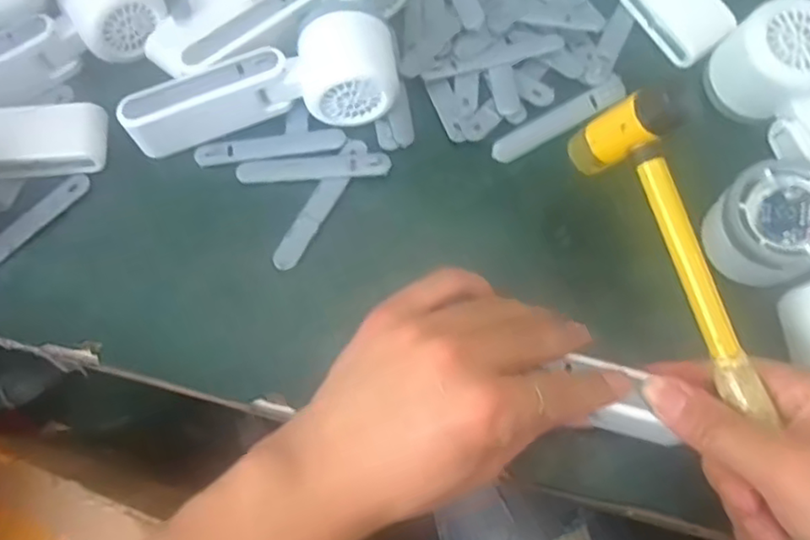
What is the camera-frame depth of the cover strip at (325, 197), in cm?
39.0
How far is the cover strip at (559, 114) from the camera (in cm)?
40.7
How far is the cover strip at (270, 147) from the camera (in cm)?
40.7
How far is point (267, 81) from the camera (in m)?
0.369
